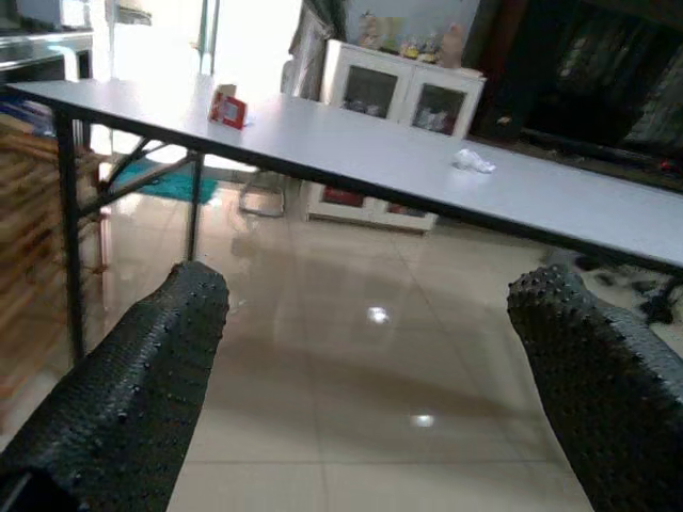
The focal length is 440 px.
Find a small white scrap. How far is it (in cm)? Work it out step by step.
Pixel: (465, 159)
Endpoints: (453, 157), (494, 165)
Apparent size = sqrt((494 - 453)^2 + (165 - 157)^2) = 42 px
Real size ≈ 9.5 cm
Distance from the camera = focal length * real size / apparent size = 440 * 9.5 / 42 = 99.5 cm
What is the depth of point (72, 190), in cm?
82.4
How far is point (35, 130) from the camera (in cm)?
116.2
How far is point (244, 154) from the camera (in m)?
0.74
